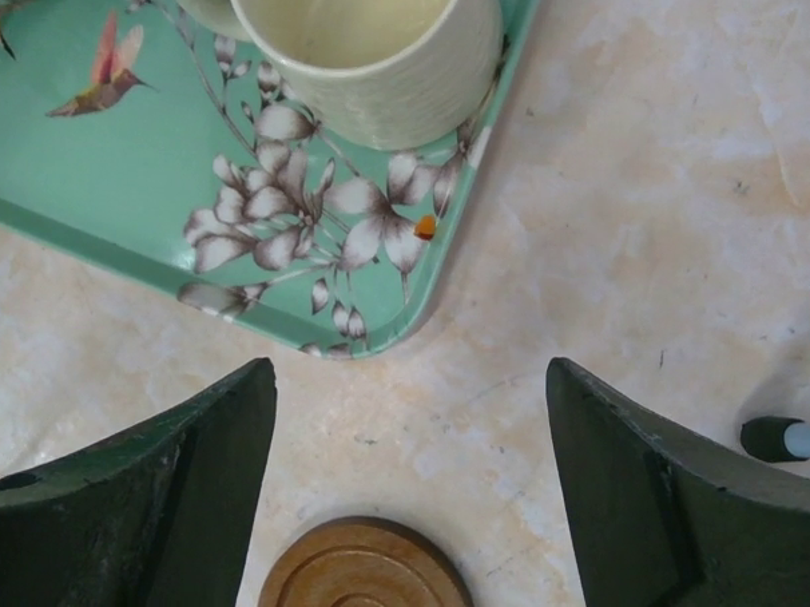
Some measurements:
Q: how much do we shift the wrist sideways to center the fingers on the cream ceramic mug at (377, 35)
A: 0.019 metres to the left.
Q: Find the distance between the cream ceramic mug at (377, 35) and the camera.
A: 0.272 metres.
